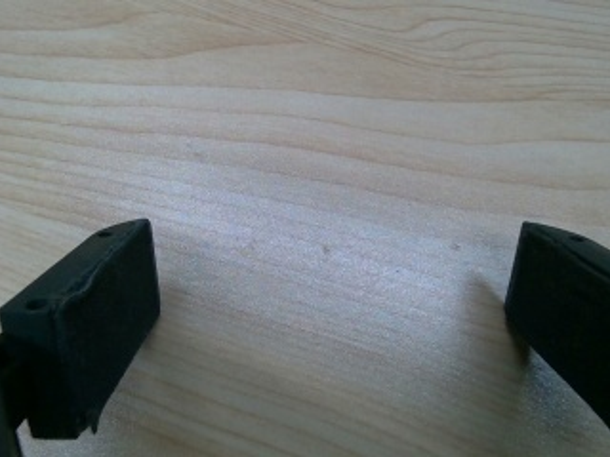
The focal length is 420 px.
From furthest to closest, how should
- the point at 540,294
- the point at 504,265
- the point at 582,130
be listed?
the point at 582,130 > the point at 504,265 > the point at 540,294

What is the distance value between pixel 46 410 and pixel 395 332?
7.1cm

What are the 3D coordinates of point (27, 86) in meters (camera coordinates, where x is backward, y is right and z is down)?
(-0.130, -0.089, -0.046)

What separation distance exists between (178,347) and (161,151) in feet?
0.188

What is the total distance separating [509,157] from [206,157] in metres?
0.088

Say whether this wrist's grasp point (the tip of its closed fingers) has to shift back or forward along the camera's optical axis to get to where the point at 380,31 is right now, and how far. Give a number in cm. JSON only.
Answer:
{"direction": "forward", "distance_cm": 3.2}

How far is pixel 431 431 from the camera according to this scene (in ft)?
0.291

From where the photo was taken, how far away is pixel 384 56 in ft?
0.455

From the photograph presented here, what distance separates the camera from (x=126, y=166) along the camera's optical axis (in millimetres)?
117

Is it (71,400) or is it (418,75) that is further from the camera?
(418,75)

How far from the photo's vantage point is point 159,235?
4.26 inches

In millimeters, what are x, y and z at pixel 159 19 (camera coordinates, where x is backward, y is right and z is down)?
(-145, -52, -74)

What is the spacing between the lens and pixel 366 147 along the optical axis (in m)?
0.122

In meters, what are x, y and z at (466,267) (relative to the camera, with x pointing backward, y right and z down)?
(-0.106, 0.041, 0.010)

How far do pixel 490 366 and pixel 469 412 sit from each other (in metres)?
0.012

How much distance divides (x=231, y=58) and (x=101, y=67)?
0.043 meters

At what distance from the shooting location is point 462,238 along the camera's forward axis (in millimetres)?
109

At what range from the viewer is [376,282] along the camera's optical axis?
0.103m

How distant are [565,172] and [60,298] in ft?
0.420

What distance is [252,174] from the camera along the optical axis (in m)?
0.117

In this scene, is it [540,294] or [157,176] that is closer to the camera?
[540,294]

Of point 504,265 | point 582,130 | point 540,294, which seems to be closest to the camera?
point 540,294

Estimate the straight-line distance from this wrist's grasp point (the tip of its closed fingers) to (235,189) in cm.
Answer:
3.1

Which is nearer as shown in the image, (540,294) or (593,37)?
(540,294)

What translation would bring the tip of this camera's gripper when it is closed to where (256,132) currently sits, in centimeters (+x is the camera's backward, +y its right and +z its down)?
(-1.1, -2.1, -3.5)

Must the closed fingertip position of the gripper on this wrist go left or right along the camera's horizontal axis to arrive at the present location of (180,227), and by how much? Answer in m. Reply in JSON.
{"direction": "left", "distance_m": 0.040}

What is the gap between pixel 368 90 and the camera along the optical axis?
13.2 centimetres
